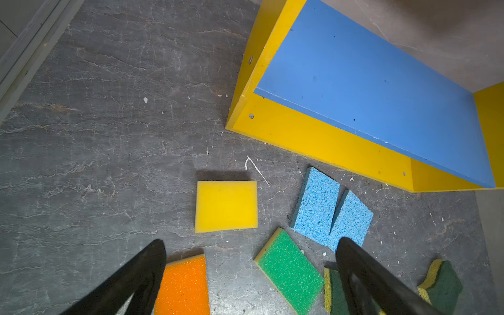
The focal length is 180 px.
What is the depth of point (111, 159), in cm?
26.9
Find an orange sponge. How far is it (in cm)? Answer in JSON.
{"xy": [182, 294], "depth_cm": 24.1}
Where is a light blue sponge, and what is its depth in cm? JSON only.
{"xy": [315, 207], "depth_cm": 34.6}
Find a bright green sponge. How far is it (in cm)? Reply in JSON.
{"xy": [294, 277], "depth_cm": 29.4}
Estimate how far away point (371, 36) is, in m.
0.32
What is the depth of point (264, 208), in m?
0.33
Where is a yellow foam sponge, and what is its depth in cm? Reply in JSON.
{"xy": [226, 200], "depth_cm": 27.9}
